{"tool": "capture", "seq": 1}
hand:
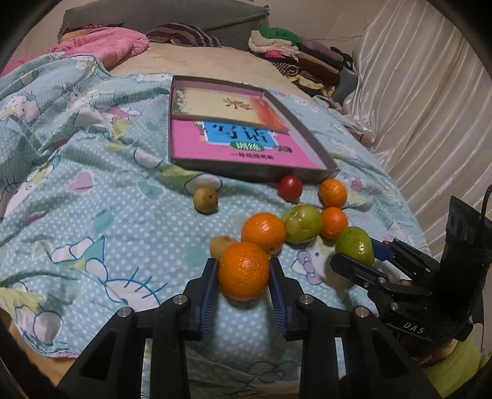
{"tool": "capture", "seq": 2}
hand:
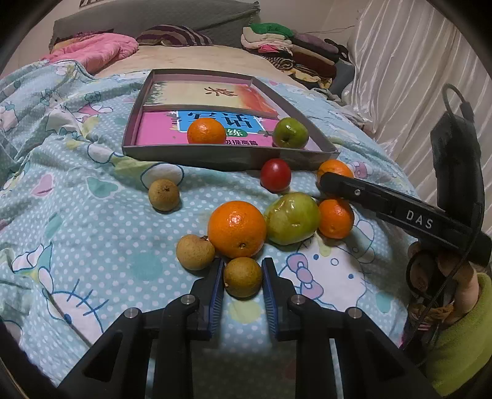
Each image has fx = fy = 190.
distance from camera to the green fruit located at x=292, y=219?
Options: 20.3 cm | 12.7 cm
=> 12.7 cm
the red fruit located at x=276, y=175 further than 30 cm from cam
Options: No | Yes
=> No
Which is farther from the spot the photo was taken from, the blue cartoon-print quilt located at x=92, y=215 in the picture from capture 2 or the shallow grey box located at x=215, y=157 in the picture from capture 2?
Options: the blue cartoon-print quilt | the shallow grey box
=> the shallow grey box
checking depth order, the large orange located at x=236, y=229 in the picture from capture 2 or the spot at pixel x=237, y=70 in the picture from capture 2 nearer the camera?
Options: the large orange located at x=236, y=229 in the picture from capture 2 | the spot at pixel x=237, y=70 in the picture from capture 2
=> the large orange located at x=236, y=229 in the picture from capture 2
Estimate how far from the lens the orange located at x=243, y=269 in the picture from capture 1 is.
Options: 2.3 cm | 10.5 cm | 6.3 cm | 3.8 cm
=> 10.5 cm
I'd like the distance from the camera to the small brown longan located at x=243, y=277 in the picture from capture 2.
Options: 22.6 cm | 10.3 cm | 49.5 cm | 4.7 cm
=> 10.3 cm
